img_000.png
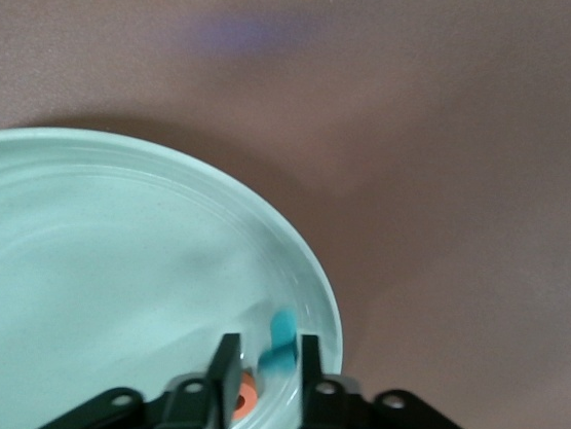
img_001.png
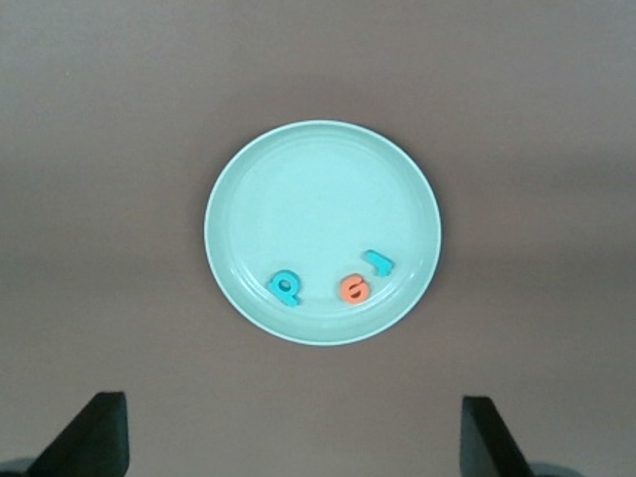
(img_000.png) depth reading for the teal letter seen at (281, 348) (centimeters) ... 17.8
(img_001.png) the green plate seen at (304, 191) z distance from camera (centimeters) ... 48.5
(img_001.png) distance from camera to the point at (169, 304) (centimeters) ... 53.2
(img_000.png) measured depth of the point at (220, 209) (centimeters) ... 15.4
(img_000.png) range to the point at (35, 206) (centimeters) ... 14.7
